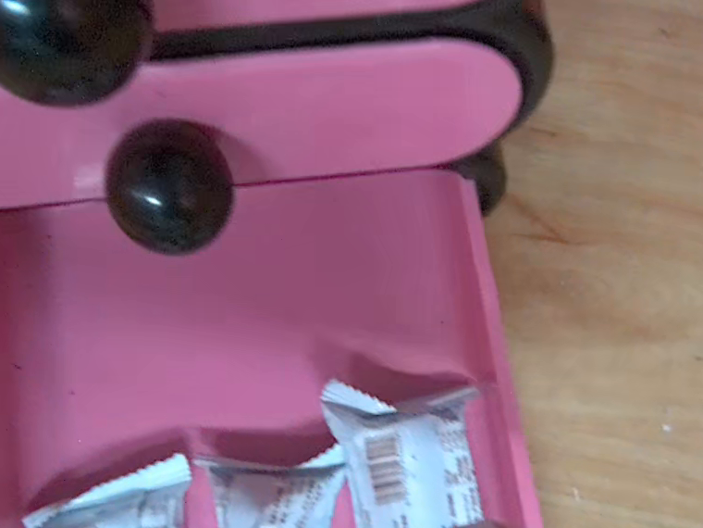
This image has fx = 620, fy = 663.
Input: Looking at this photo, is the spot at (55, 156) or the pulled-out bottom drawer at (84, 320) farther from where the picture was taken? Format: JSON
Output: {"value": "pulled-out bottom drawer at (84, 320)"}
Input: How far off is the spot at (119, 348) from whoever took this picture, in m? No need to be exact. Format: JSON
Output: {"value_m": 0.24}
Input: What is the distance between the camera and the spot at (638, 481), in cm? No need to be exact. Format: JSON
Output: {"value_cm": 22}
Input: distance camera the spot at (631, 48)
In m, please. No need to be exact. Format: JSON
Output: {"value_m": 0.29}
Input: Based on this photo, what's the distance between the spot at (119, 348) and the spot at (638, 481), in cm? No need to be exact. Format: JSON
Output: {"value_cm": 21}
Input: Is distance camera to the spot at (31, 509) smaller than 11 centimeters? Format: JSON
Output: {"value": false}
